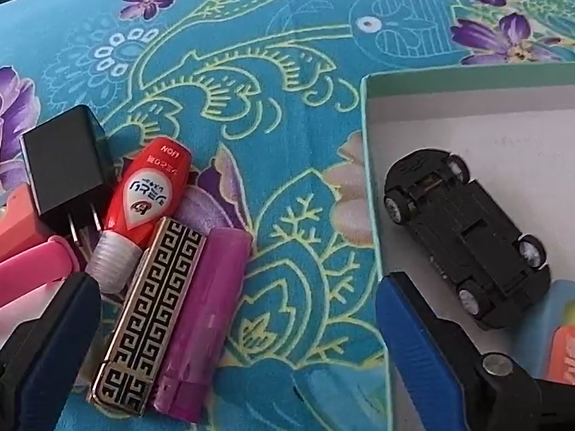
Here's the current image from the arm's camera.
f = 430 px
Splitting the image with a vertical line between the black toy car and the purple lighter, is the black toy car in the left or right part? Right
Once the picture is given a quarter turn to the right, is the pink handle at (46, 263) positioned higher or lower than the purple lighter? Higher
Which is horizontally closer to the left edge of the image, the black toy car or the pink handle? The pink handle
